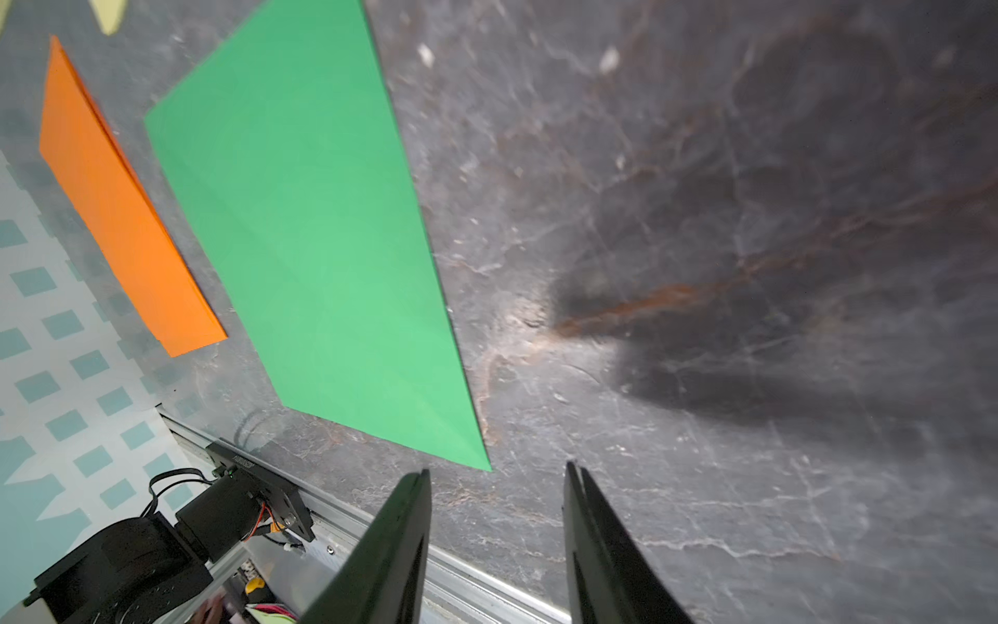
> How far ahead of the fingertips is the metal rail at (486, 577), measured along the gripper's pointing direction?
57 mm
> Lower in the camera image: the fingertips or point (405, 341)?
the fingertips
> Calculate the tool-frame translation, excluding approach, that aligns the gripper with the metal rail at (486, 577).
left 4 mm, then down 145 mm
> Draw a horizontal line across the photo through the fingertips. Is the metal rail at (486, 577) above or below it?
below
